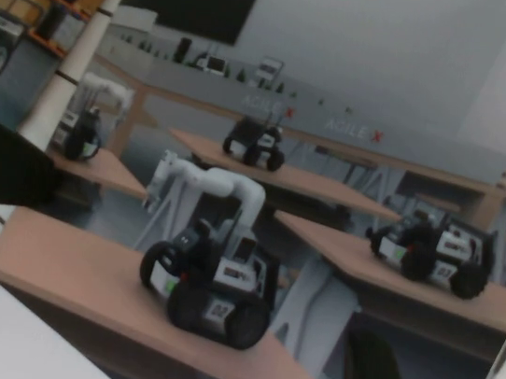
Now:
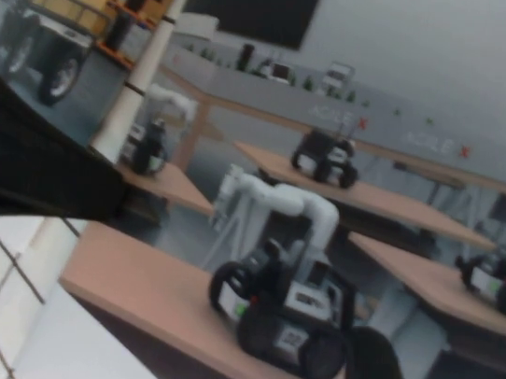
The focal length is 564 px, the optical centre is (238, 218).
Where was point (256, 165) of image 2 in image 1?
[189, 151]
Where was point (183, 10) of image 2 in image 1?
[120, 3]
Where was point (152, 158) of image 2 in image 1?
[86, 144]
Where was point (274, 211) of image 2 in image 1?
[205, 193]
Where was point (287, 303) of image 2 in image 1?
[215, 278]
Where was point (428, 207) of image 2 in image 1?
[345, 186]
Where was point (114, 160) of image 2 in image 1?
[43, 146]
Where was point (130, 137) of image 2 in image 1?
[62, 124]
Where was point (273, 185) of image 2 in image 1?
[205, 169]
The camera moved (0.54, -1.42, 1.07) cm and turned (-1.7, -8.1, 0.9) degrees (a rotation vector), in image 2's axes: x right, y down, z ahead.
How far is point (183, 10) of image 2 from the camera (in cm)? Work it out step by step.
Same point in image 1: (120, 3)
Lens distortion: small
Without the rotation = (120, 3) rotated by (1.7, 8.1, -0.9) degrees = (197, -11)
Disparity in y = -11 − 10 = -21 px
Pixels from centre = -11 − 218 = -229 px
Depth = (focal length × move down − pixels from centre × move ahead) / disparity = (564 × (-1.42) − (-229) × 1.07) / (-21) = (-800.88 − (-245.03)) / (-21) = -555.85 / (-21) = 26.5 cm
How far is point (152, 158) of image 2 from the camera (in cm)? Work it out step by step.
Same point in image 1: (86, 144)
Lens distortion: small
Without the rotation = (86, 144) rotated by (1.7, 8.1, -0.9) degrees = (167, 131)
Disparity in y = 131 − 158 = -27 px
Pixels from centre = 131 − 218 = -87 px
Depth = (focal length × move down − pixels from centre × move ahead) / disparity = (564 × (-1.42) − (-87) × 1.07) / (-27) = (-800.88 − (-93.09)) / (-27) = -707.79 / (-27) = 26.2 cm
